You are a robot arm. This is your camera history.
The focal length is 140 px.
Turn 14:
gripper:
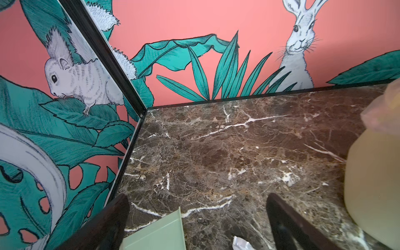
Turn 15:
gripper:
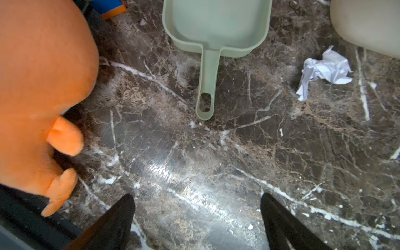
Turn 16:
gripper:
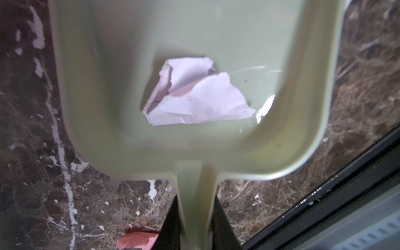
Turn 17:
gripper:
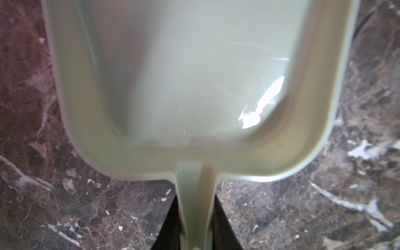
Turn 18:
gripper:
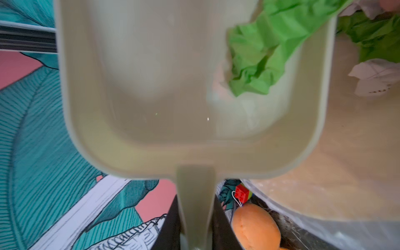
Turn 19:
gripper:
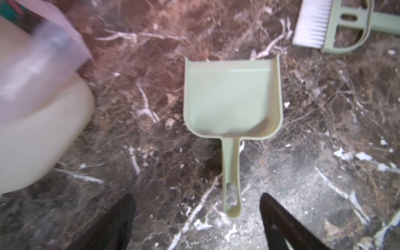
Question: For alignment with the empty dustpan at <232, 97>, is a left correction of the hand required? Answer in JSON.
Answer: {"result": false}

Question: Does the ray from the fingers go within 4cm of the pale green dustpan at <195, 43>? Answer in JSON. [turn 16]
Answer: {"result": false}

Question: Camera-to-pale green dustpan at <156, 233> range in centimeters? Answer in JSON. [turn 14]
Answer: {"result_cm": 28.0}

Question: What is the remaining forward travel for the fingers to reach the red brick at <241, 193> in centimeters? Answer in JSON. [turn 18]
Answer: {"result_cm": 20.1}

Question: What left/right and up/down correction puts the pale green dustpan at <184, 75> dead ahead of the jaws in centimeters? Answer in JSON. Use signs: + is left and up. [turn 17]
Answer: {"left_cm": 0.6, "up_cm": 7.3}

